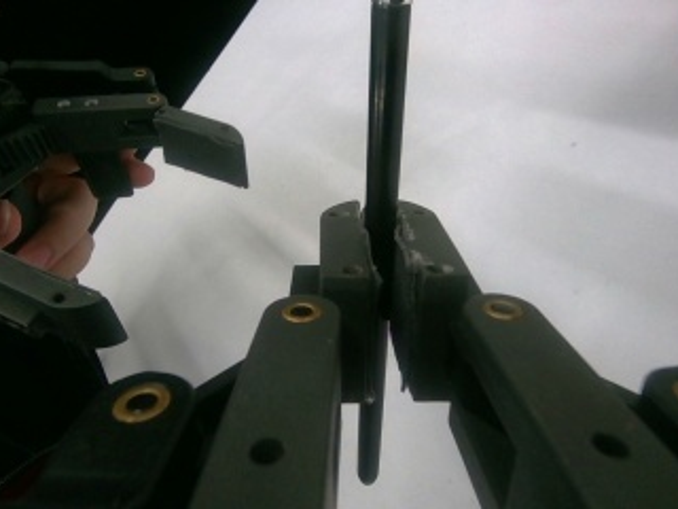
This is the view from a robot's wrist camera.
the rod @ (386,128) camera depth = 9 centimetres
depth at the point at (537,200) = 19 centimetres
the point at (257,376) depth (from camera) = 6 centimetres
